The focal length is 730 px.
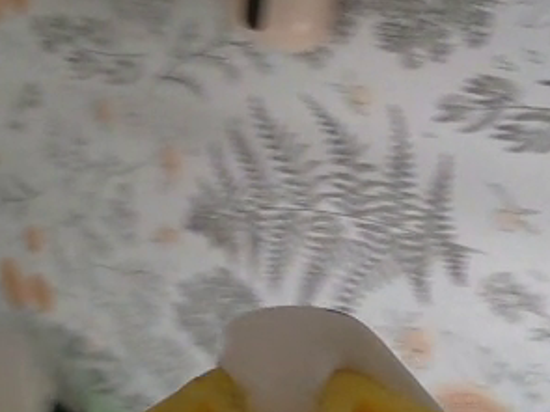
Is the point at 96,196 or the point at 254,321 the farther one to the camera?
the point at 96,196

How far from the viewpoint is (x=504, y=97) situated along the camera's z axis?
24.5 cm

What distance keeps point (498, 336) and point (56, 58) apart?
293mm

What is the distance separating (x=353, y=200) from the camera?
0.983 ft

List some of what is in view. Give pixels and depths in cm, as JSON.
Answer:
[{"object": "small white earbud", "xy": [301, 371], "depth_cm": 9.2}]

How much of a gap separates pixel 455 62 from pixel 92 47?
22.1cm

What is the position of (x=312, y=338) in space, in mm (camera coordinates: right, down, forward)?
(5, 17, 97)

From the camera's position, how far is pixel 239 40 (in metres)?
0.32

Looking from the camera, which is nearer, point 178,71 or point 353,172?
point 353,172

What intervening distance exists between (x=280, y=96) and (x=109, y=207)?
6.07 inches

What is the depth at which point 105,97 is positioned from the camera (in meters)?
0.40

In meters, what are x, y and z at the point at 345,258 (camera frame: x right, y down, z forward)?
(0.030, 0.021, 0.311)

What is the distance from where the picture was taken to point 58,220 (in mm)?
465

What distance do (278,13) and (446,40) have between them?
0.06m

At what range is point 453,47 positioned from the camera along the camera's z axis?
0.828ft

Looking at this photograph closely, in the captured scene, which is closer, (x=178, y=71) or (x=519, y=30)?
(x=519, y=30)

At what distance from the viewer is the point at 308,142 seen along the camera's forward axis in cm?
30.9

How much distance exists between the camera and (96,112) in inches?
16.07
